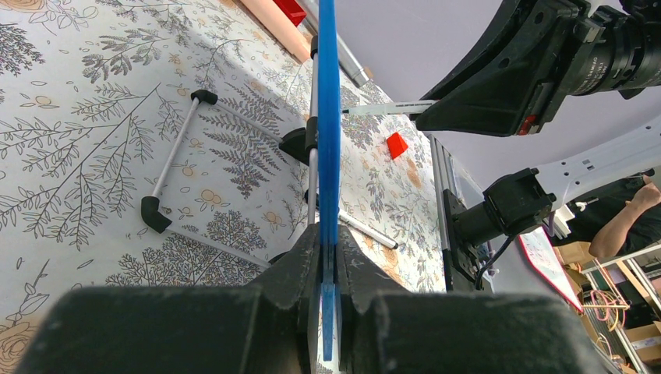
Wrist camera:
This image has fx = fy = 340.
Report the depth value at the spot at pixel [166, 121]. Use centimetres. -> 27
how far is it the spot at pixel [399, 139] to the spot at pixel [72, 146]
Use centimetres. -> 47
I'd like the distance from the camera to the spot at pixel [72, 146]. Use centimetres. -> 21
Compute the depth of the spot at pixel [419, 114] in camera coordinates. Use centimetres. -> 28
